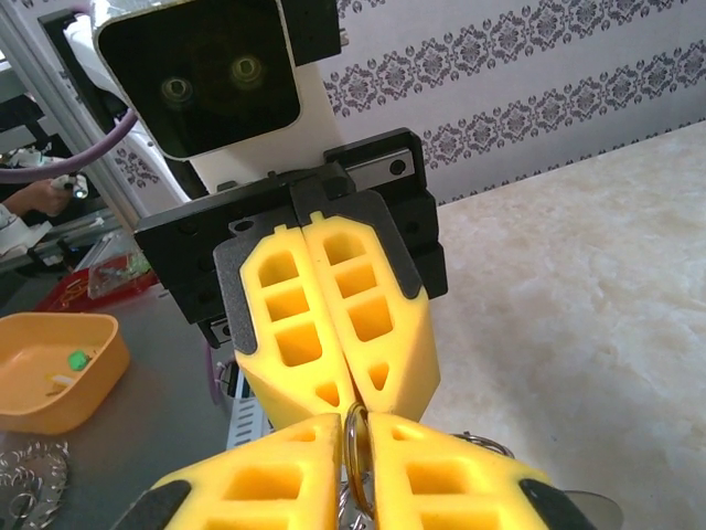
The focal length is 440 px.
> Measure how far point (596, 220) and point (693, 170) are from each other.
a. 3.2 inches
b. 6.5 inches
b
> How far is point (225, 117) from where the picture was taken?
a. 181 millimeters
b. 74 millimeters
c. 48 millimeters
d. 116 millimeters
d
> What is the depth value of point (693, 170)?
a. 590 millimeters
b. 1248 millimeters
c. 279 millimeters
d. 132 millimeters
a
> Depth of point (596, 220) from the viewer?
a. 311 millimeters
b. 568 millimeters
b
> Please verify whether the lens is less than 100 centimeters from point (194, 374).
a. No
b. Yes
b
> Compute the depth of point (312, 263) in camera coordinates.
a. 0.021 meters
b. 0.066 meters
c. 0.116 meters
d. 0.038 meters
c
